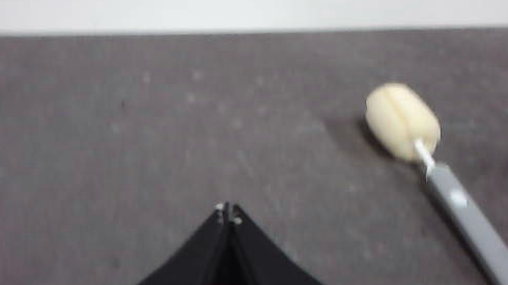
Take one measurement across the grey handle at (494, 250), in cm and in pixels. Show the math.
True span ≈ 2.1 cm
Edge pixels: (480, 261), (505, 243)
Span in pixels = √((505 − 480)² + (261 − 243)²) = 31 px
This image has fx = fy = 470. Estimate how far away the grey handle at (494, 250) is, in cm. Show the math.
Depth = focal length × true span / span in pixels = 470 × 2.1 / 31 = 31.8 cm
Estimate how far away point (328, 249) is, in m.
0.327
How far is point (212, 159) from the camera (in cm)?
42.9
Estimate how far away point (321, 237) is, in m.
0.339
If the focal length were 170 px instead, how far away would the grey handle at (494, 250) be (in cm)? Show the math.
Depth = focal length × true span / span in pixels = 170 × 2.1 / 31 = 11.5 cm
